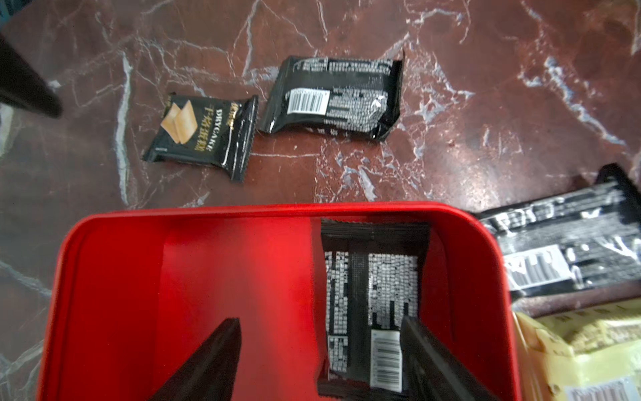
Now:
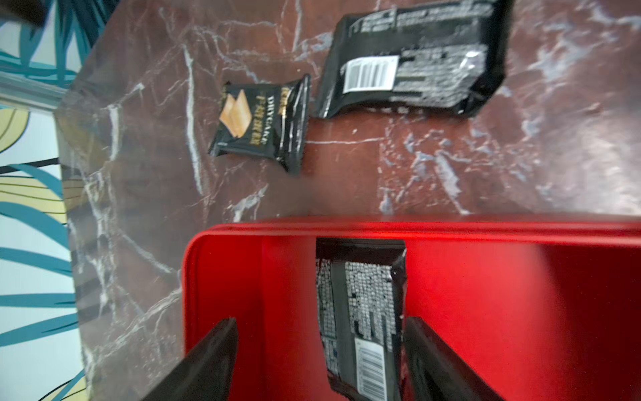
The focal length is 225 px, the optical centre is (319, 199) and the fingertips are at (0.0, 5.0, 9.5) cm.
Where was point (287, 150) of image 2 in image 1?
[233, 159]
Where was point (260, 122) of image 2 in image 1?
[206, 131]
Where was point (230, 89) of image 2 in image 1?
[176, 99]
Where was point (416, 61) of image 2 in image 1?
[342, 97]
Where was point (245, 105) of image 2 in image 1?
[192, 114]
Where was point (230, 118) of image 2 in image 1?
[173, 125]
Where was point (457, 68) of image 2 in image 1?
[370, 105]
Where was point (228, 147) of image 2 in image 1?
[168, 153]
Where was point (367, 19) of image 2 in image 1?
[307, 61]
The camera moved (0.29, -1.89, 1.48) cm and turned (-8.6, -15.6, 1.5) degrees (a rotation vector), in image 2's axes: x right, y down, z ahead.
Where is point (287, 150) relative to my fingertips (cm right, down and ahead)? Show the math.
In image 1: (233, 159)
Lens distortion: small
With the camera's turn undone = (233, 159) rotated by (8.6, 15.6, -1.5) degrees = (295, 128)
Parallax in y = 128 − 150 = -22 px
Pixels from centre = 128 − 199 = -71 px
Depth = (focal length × move down − pixels from centre × move ahead) ÷ parallax = (225 × (-1.89) − (-71) × 1.48) ÷ (-22) = (-425.25 − (-105.08)) ÷ (-22) = -320.17 ÷ (-22) = 14.6 cm
Right of the camera ≈ -2.0 cm
Down from the camera ≈ -3.0 cm
From the fingertips = (right, down, depth) − fingertips = (-2.0, -3.0, 14.6) − (0.0, 5.0, 9.5) = (-2.0, -8.0, 5.1) cm
Would the fingertips close on that exact spot? no
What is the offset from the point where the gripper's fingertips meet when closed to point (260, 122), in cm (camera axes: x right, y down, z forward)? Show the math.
In image 1: (206, 131)
Lens distortion: small
With the camera's turn undone = (206, 131) rotated by (8.6, 15.6, -1.5) degrees = (269, 103)
Parallax in y = 103 − 122 = -19 px
Pixels from centre = 103 − 199 = -96 px
Depth = (focal length × move down − pixels from centre × move ahead) ÷ parallax = (225 × (-1.89) − (-96) × 1.48) ÷ (-19) = (-425.25 − (-142.08)) ÷ (-19) = -283.17 ÷ (-19) = 14.9 cm
Right of the camera ≈ -3.9 cm
Down from the camera ≈ -4.8 cm
From the fingertips = (right, down, depth) − fingertips = (-3.9, -4.8, 14.9) − (0.0, 5.0, 9.5) = (-3.9, -9.8, 5.4) cm
Would the fingertips close on that exact spot? no
